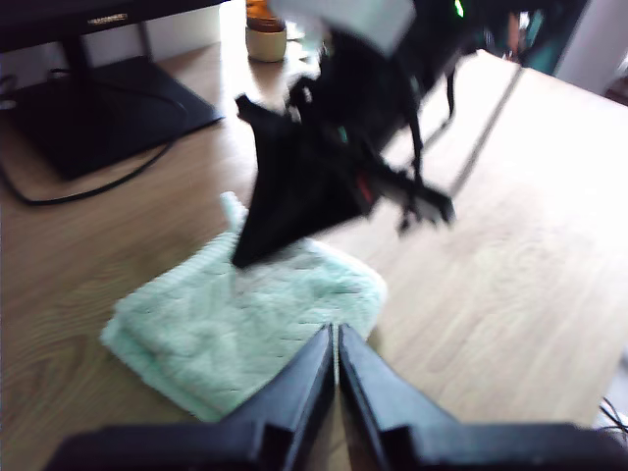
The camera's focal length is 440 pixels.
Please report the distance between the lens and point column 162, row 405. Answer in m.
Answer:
roughly 0.276 meters
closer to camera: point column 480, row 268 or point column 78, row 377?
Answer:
point column 78, row 377
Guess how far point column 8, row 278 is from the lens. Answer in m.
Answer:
roughly 0.331 meters
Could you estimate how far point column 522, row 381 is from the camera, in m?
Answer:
roughly 0.304 meters
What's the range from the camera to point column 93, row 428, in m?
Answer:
roughly 0.263 meters
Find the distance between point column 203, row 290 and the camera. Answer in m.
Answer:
roughly 0.310 meters
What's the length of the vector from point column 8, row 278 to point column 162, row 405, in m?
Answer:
roughly 0.163 meters
